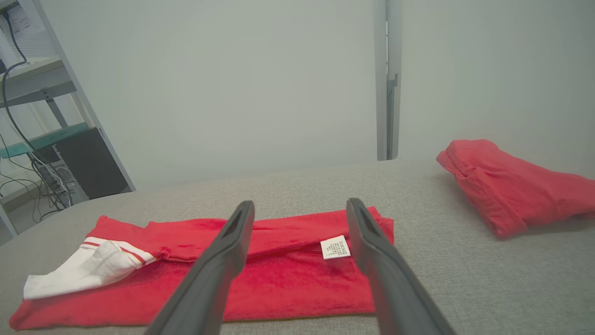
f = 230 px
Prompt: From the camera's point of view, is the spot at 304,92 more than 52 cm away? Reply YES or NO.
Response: YES

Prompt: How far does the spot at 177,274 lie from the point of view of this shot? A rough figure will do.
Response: ~26 cm

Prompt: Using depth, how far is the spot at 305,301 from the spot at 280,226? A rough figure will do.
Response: ~10 cm

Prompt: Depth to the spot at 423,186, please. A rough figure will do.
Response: ~35 cm

